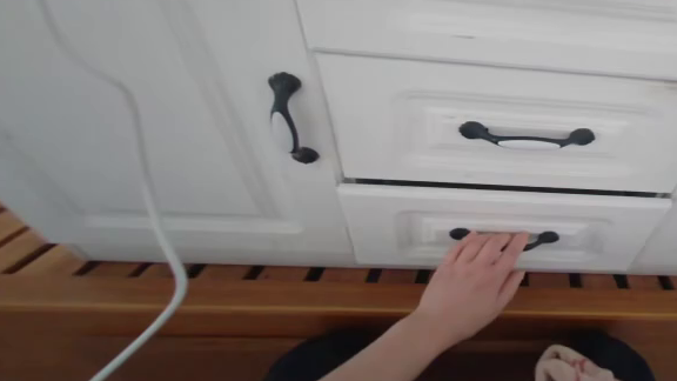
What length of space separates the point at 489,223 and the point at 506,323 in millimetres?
297

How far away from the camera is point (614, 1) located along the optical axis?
183 mm

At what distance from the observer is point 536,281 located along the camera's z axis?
24.05 inches

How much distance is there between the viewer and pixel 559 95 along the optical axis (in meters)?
0.282

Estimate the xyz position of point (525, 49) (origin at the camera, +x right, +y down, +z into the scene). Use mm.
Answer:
(133, -146, 250)

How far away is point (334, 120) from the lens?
404 mm

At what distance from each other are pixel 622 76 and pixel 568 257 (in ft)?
1.205

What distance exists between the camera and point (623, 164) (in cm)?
33.1

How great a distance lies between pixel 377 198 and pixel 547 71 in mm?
297

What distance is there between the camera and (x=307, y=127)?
42.6 cm

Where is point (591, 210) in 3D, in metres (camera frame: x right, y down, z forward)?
(0.288, 0.050, 0.399)

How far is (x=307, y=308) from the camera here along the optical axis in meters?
0.662

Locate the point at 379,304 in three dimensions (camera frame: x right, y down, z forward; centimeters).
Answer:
(6.5, 21.6, 63.4)

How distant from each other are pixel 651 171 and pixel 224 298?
634 mm

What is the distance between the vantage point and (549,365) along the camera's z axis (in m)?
0.349

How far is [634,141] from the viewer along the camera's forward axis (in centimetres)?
30.0

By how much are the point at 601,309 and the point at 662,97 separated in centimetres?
49.6

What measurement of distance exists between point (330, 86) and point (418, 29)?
0.118 m
